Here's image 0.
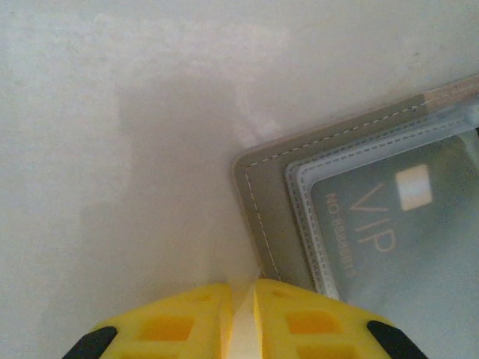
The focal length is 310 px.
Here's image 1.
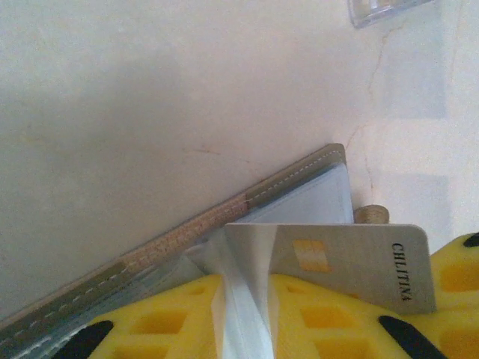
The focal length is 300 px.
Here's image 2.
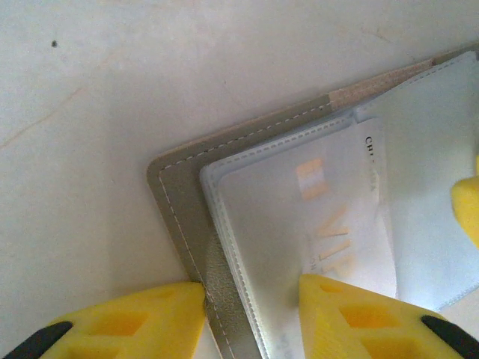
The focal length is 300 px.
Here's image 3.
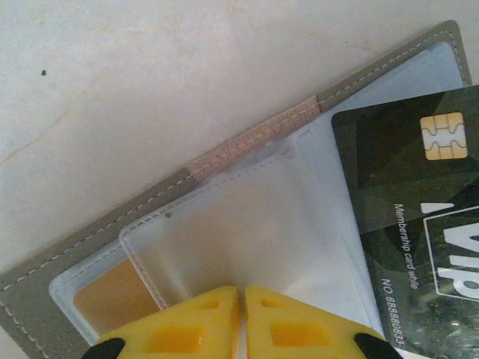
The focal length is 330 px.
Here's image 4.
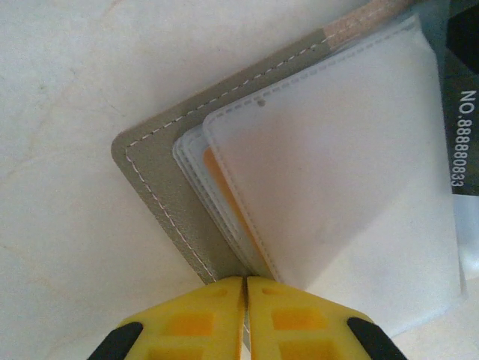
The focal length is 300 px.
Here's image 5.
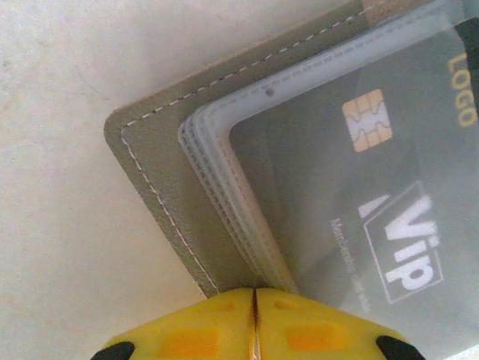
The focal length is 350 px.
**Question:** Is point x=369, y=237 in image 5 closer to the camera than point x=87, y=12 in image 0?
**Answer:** no

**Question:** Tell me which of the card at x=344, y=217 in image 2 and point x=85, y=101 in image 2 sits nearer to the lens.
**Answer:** point x=85, y=101 in image 2

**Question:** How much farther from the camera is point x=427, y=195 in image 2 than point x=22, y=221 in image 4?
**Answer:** 1.1 in

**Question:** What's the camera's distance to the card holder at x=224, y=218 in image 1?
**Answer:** approx. 3.7 in

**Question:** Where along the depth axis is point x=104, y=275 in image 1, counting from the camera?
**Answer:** approx. 2.9 in

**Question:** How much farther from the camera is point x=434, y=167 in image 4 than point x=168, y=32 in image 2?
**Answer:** 0.8 in

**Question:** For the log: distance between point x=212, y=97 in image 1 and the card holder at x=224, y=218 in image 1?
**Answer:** approx. 1.5 in

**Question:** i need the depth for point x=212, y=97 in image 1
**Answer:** approx. 3.4 in

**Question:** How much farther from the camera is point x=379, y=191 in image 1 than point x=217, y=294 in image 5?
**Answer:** 2.7 in

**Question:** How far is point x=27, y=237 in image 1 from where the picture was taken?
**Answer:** approx. 2.5 in

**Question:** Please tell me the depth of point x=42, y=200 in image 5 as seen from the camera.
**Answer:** approx. 3.0 in

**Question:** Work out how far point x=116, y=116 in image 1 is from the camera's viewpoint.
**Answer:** approx. 2.8 in

